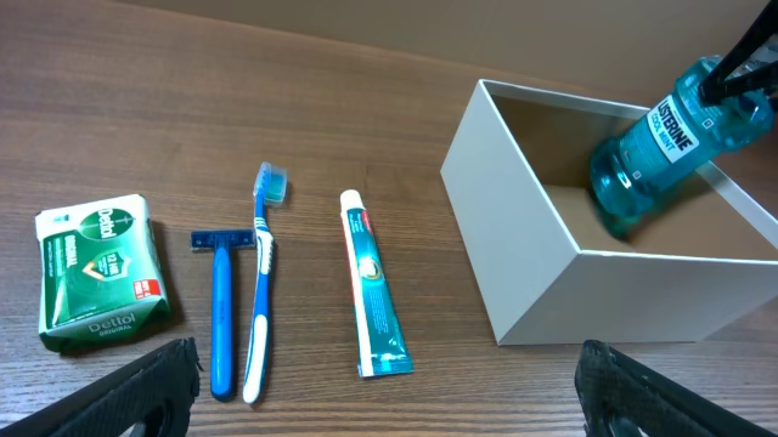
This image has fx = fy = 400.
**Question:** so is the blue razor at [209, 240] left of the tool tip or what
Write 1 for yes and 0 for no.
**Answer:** 1

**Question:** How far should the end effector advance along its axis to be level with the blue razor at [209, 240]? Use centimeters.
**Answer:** 16.4 cm.

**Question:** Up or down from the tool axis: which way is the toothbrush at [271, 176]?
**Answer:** Down.

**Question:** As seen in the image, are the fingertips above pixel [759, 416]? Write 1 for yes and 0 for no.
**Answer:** 1.

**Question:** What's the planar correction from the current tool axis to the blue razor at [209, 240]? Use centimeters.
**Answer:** Left 12.3 cm, down 5.9 cm.

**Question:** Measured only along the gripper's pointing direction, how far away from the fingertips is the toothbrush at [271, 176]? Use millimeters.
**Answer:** 235 mm.

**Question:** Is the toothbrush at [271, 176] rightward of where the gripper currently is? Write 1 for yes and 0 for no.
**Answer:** 0

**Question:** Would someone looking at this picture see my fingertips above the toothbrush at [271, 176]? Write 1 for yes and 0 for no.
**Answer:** 0.

